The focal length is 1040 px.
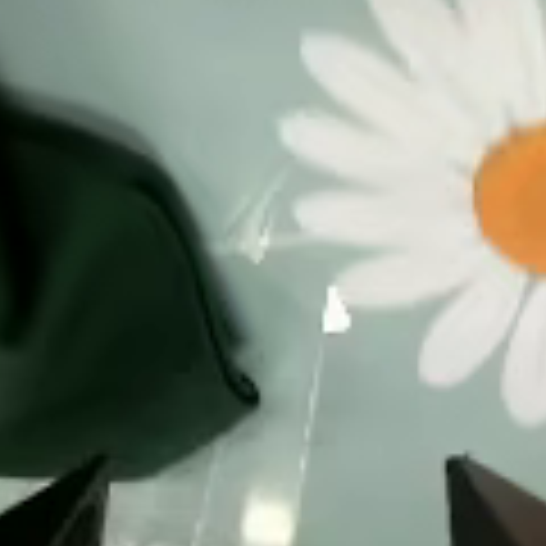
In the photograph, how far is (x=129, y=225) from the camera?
26.8 cm

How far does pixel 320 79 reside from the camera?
22.2 centimetres

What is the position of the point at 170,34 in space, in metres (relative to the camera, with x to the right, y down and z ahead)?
(-0.023, -0.053, 0.230)

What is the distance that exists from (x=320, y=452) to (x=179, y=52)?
0.429 ft

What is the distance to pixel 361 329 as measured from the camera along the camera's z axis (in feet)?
0.873

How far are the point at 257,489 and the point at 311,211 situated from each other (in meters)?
0.120

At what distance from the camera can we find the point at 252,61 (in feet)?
0.741

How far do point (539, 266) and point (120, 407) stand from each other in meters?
0.145

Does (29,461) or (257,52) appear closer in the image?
(257,52)

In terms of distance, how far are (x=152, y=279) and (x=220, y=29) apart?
79 millimetres

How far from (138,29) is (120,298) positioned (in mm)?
82

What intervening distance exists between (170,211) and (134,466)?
0.375 feet

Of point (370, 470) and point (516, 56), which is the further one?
point (370, 470)

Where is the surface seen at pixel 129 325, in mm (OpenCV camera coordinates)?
(-40, 15, 293)

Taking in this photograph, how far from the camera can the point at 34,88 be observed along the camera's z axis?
10.02 inches

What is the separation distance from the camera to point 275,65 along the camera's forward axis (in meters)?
0.225

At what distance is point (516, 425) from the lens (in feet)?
0.877

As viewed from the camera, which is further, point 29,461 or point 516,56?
point 29,461

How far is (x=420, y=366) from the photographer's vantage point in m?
0.266

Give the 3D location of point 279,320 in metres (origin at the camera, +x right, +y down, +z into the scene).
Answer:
(0.002, 0.013, 0.276)

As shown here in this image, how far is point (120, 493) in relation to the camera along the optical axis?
365mm
